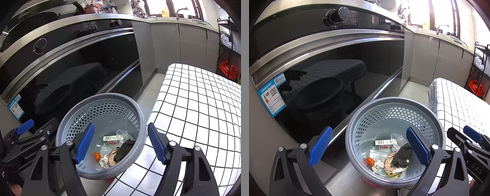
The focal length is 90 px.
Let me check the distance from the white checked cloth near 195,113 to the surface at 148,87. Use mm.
884 mm.
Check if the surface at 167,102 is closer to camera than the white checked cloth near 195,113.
No.
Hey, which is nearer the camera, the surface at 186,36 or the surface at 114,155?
The surface at 114,155.
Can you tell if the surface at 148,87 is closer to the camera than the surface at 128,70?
No.
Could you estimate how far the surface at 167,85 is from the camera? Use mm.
312 mm.
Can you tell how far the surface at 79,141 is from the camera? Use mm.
77 mm.
